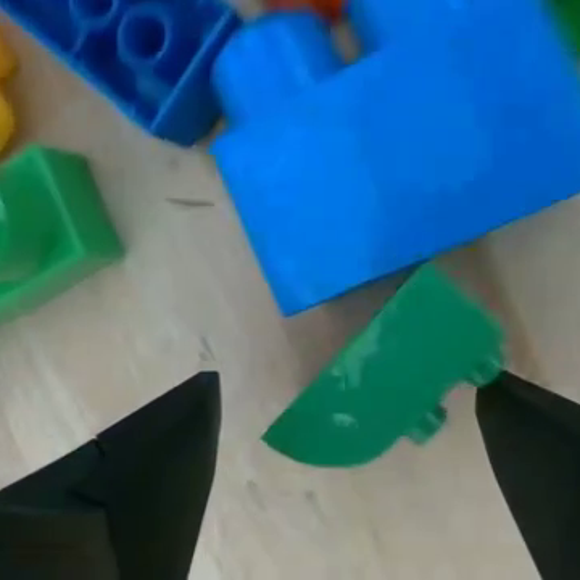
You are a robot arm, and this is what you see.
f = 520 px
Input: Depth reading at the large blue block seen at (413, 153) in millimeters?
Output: 99 mm.
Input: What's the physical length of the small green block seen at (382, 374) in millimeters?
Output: 47 mm.
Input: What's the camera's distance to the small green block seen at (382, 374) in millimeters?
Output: 106 mm.
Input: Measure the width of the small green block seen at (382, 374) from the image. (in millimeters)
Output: 26 mm.
